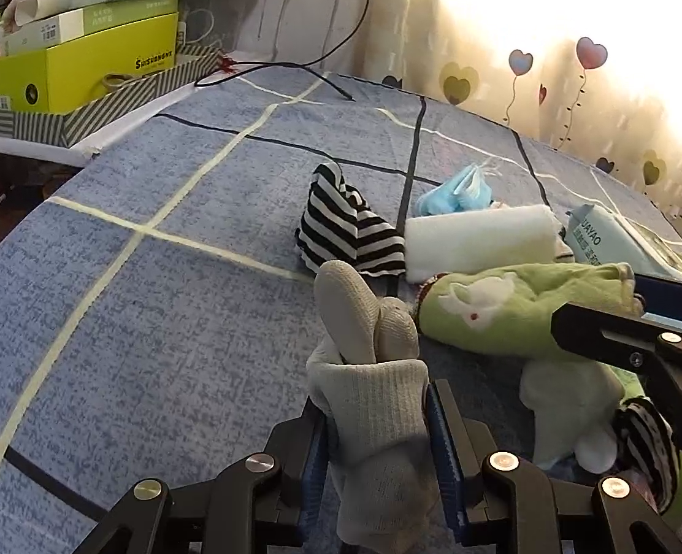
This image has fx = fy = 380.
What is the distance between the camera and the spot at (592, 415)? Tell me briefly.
About 13.6cm from the camera.
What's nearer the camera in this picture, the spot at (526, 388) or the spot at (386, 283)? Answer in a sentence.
The spot at (526, 388) is in front.
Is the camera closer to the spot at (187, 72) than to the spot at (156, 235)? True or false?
False.
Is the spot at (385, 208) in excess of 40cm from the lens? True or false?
False.
